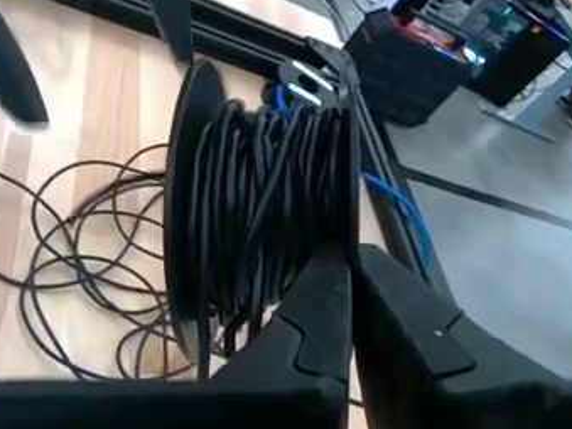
> Say the depth of pixel (218, 238).
A) 0.42 metres
B) 0.12 metres
C) 0.23 metres
B
> Which is the more faraway one, pixel (530, 156) or pixel (422, 201)?
A) pixel (530, 156)
B) pixel (422, 201)
A
> For this image, determine the depth of pixel (230, 213).
A) 0.12 metres
B) 0.18 metres
A
> Give the depth of pixel (422, 205) relative to the camera.
A) 0.53 metres
B) 2.09 metres
C) 0.27 metres
D) 1.05 metres
B
> Please identify which of pixel (447, 65) and pixel (76, 367) is nearest the camera.
A) pixel (447, 65)
B) pixel (76, 367)
B
